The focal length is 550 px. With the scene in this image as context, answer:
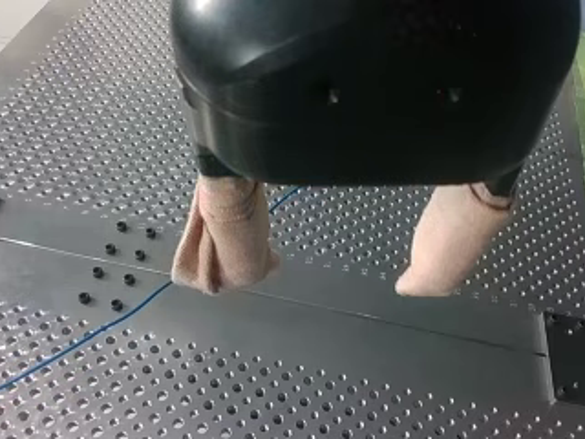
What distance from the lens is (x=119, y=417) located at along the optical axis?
0.456 m

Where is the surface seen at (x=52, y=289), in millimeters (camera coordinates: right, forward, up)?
(-224, 525, -66)

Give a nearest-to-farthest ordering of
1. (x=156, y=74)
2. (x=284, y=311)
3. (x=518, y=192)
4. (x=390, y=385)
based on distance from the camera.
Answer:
(x=390, y=385) → (x=284, y=311) → (x=518, y=192) → (x=156, y=74)

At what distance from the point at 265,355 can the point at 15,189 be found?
324 mm

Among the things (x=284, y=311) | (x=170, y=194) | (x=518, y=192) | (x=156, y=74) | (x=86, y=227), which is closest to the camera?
(x=284, y=311)

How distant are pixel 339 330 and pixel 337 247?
102mm

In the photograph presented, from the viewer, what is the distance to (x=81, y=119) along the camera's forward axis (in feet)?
2.245

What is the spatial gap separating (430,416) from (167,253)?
297 mm

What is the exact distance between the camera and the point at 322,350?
0.514m

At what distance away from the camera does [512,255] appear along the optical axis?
2.028 feet

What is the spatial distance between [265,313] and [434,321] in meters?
0.168

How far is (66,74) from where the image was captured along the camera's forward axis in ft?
2.418

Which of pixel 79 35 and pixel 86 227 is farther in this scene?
pixel 79 35

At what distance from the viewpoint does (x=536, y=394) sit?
0.509 meters

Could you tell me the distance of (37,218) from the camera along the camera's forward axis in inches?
22.74

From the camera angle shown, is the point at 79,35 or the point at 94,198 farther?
the point at 79,35

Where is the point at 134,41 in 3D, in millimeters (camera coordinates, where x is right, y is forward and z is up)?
(-222, 802, 251)

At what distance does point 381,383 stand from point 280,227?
0.657ft

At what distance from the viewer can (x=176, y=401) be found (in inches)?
18.45

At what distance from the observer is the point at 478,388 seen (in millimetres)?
505

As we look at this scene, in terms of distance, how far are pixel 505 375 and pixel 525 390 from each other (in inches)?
0.84

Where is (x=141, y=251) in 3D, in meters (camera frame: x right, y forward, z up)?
(-0.151, 0.563, -0.032)

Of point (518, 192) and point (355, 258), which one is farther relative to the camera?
point (518, 192)
